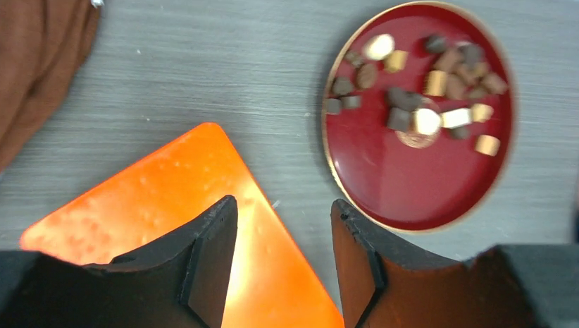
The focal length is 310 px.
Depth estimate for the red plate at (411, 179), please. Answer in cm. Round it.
Its depth is about 43 cm.

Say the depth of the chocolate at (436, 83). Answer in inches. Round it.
Maybe 16 in.

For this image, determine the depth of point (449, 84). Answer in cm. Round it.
About 41 cm.

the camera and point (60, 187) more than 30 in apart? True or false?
false

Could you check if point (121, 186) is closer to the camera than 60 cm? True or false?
true

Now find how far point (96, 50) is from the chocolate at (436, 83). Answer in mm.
It's about 406 mm.

